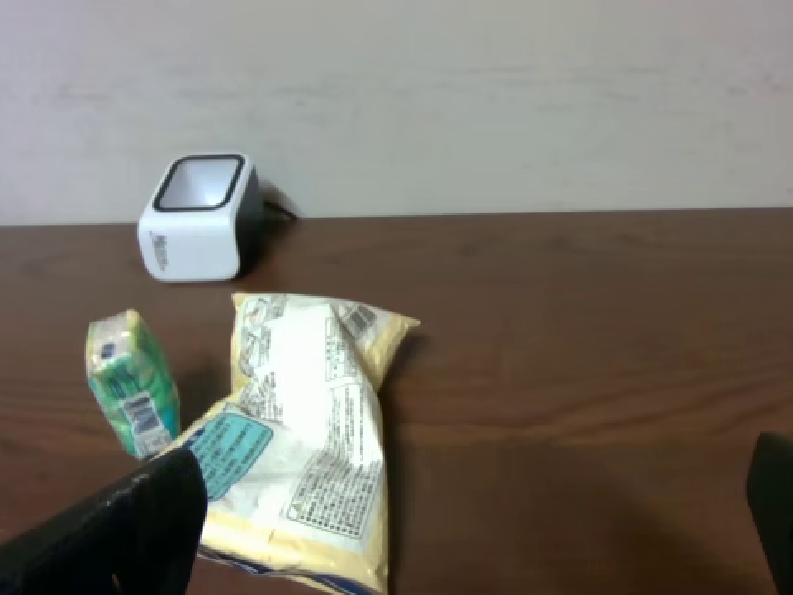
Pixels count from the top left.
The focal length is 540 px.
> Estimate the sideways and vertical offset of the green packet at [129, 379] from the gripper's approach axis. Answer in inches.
It's 7.1 inches to the left and 3.5 inches down in the gripper's frame.
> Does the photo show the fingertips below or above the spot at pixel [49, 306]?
The fingertips appear below the spot at pixel [49, 306] in the photo.
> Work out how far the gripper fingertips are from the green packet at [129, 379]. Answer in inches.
10.3 inches in a straight line.
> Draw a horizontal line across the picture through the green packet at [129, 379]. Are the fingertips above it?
No.
